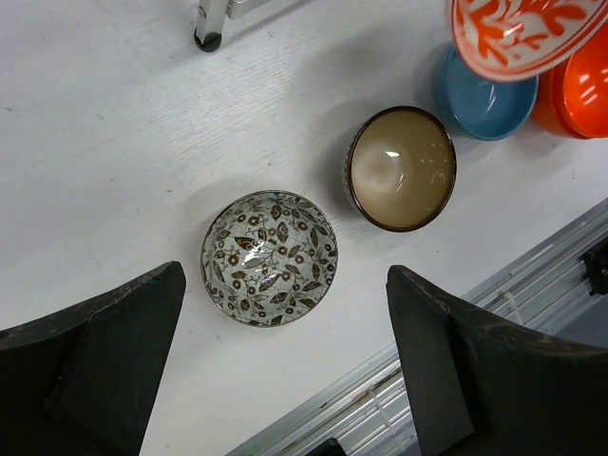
<question>Depth to the leaf bowl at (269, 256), please. Use metres. Reply in plain English.</question>
<answer>The leaf bowl appears at a camera distance of 0.360 metres.</answer>
<question>Can you see if the leaf bowl is left of the fingertips?</question>
<answer>yes</answer>
